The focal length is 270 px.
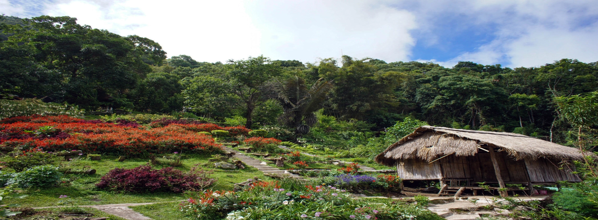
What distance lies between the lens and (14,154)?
24.0 feet

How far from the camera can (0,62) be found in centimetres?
1570

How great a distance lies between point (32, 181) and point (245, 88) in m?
16.2

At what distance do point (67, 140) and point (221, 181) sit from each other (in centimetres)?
583

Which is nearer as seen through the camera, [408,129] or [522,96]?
[408,129]

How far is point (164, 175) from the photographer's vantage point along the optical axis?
6656mm

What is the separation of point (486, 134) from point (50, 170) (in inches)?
537

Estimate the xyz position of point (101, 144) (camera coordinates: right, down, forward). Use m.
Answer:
(-6.91, 1.21, 9.59)

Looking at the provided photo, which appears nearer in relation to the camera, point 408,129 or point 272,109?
point 408,129

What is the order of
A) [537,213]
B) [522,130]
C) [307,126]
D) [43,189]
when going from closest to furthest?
[43,189] → [537,213] → [307,126] → [522,130]

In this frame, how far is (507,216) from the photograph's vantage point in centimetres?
638

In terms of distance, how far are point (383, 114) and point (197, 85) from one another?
19830 mm

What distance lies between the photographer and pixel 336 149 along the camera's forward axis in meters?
17.6

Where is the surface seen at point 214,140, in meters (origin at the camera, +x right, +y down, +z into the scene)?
(-3.94, 1.41, 12.74)

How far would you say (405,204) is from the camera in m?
6.45

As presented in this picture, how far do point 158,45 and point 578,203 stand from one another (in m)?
42.1

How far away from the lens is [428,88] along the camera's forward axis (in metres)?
33.2

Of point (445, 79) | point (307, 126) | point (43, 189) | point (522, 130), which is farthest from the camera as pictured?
point (445, 79)

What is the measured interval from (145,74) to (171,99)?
25.8 ft

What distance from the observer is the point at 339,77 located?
2866cm

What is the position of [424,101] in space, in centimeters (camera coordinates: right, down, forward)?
(1527, -101, 3331)

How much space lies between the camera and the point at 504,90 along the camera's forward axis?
2977 centimetres
